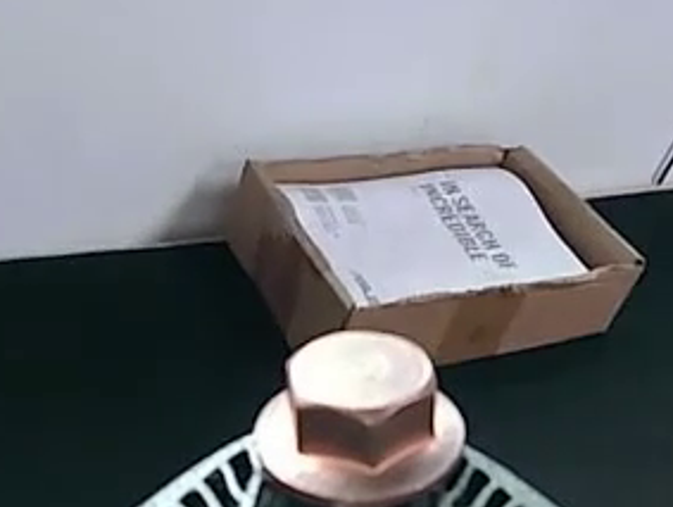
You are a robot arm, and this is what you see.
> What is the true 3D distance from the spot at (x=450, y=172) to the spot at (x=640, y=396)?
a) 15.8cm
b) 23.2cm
a
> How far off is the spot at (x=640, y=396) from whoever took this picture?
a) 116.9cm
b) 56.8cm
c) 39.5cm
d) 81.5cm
b
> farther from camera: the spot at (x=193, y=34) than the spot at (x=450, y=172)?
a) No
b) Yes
a
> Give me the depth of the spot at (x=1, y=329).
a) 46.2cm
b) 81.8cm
a
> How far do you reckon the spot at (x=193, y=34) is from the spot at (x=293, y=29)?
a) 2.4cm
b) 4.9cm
b
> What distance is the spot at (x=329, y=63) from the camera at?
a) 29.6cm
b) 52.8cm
b
